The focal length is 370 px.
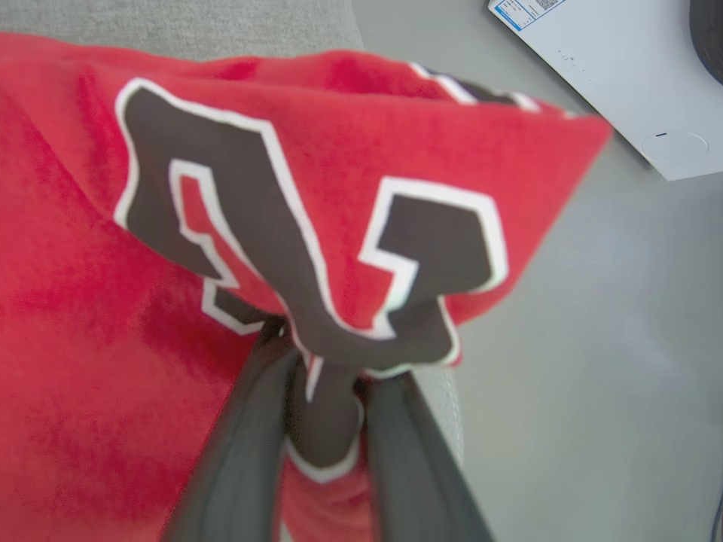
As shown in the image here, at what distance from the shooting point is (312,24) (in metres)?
0.161

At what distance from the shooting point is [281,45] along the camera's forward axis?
0.153 meters

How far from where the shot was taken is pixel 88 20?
0.115 metres

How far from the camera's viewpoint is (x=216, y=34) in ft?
0.455
